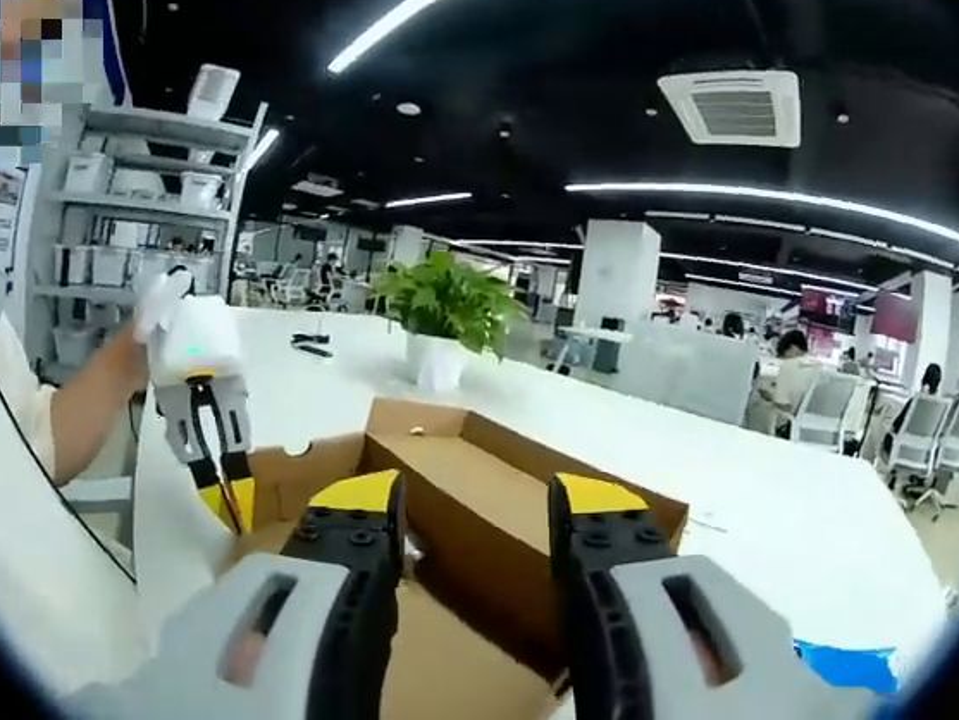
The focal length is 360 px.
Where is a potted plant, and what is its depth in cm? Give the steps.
Position in the image: (453, 307)
Edges: (408, 332), (510, 289)
Size in pixels = √((510 − 408)² + (332 − 289)²) = 111 px
Real size ≈ 25.7 cm
Distance from the camera = focal length × real size ÷ size in pixels = 360 × 25.7 ÷ 111 = 83.4 cm
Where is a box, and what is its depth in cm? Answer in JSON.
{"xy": [491, 624], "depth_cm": 21.0}
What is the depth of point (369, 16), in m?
1.780
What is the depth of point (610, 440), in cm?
66.4
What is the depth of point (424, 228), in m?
5.248
